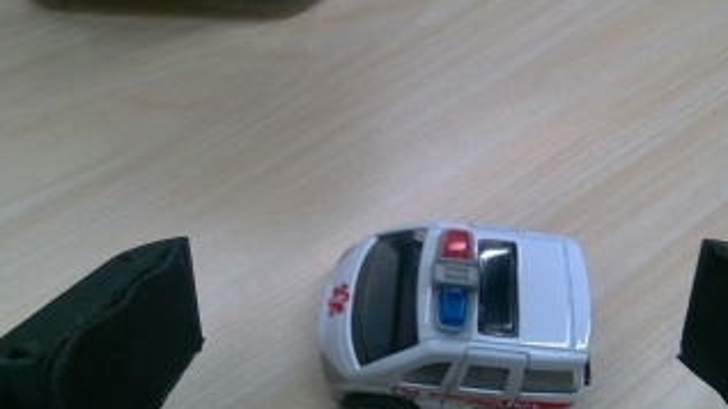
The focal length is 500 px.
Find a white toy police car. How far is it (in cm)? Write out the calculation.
Location: (458, 306)
Endpoints: (320, 316), (588, 331)
Span in the image = sqrt((588 - 320)**2 + (331 - 316)**2) = 268 px
True span ~ 5.9 cm
Distance from the camera = focal length * true span / span in the image = 500 * 5.9 / 268 = 11.0 cm
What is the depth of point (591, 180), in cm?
16.6
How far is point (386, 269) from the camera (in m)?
0.114
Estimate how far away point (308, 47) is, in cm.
19.1
